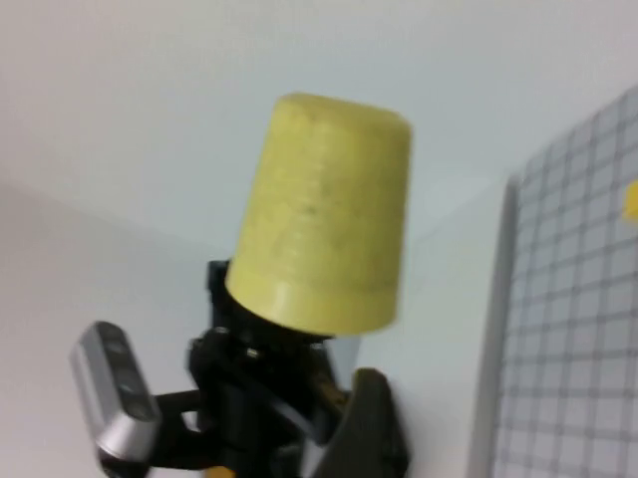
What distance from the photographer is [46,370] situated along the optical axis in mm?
1216

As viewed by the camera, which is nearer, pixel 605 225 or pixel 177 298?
pixel 605 225

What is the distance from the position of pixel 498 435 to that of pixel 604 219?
0.888ft

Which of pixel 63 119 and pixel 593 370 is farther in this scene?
pixel 63 119

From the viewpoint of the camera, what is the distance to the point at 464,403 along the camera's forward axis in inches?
31.67

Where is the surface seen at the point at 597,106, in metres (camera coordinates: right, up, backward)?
(0.346, 0.170, -0.733)

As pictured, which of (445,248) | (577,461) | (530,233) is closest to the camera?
(577,461)

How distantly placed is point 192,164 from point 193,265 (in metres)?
0.321

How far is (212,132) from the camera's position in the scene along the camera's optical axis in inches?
41.11

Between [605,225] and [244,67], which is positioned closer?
[605,225]

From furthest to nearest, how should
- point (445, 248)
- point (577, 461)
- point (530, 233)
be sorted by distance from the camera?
point (445, 248) → point (530, 233) → point (577, 461)

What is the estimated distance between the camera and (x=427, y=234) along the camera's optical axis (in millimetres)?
1176

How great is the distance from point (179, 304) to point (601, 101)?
954 mm

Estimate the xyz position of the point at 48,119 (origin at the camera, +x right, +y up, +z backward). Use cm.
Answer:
(-50.5, 24.6, -117.0)

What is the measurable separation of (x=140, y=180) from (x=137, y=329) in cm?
32.1

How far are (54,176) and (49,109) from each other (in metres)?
0.302

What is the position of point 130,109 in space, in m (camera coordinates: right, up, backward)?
(-0.315, 0.240, -1.056)

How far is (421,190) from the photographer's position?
3.378ft

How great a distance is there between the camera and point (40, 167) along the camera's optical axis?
4.515 ft

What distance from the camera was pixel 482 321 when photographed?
2.711 feet

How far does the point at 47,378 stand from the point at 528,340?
944mm

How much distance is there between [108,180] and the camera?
1.335 m

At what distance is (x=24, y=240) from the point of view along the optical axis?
1.315 m
